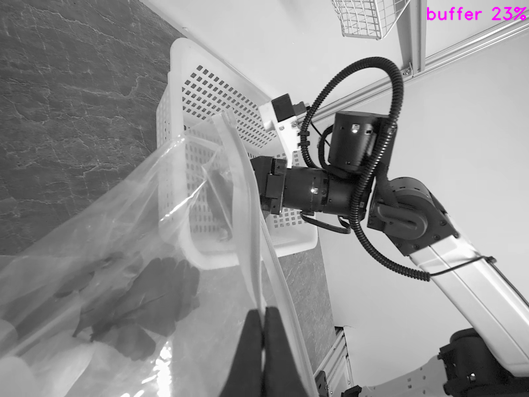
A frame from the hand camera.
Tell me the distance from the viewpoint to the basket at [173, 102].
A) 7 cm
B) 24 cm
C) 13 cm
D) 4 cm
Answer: B
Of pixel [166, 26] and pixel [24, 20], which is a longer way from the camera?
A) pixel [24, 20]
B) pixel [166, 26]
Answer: B
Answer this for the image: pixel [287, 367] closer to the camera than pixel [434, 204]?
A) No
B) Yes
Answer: B
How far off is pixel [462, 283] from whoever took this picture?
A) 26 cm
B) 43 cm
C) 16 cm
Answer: A
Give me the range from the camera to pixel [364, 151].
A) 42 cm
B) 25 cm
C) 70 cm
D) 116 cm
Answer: B
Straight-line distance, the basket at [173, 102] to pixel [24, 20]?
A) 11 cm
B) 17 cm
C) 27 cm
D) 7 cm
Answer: B
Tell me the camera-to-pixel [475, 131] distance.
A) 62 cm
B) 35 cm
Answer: A
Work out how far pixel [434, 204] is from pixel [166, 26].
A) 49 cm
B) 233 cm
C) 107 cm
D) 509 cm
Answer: A
